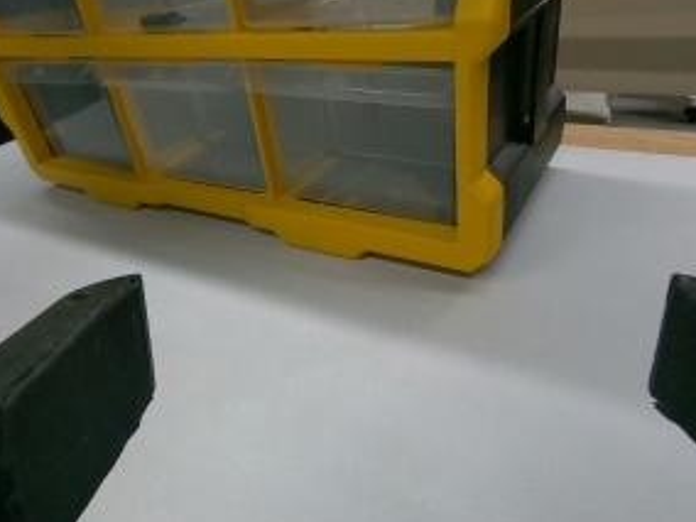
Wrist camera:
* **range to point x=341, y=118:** 27.1 cm
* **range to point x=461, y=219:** 24.8 cm
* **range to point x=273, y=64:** 26.3 cm
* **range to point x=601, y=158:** 36.4 cm
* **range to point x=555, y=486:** 17.3 cm
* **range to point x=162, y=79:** 30.6 cm
